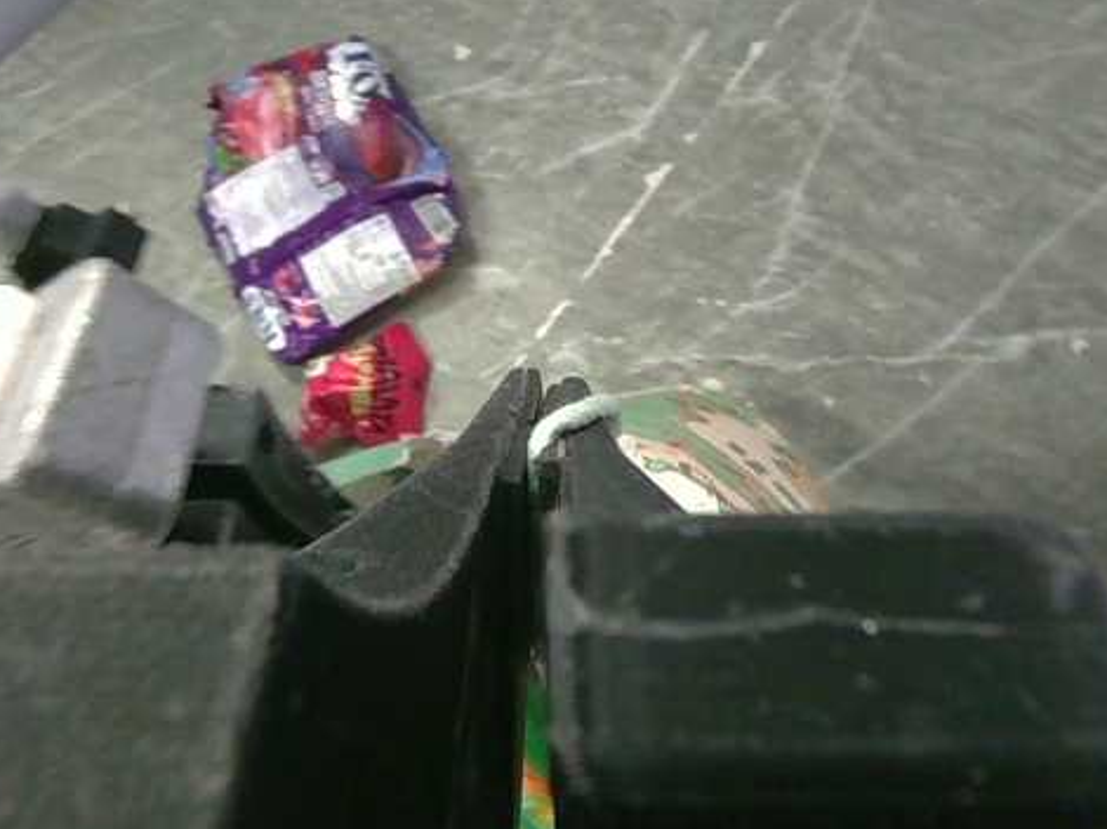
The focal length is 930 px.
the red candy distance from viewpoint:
51.6 cm
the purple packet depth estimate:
57.2 cm
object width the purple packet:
15.1 cm
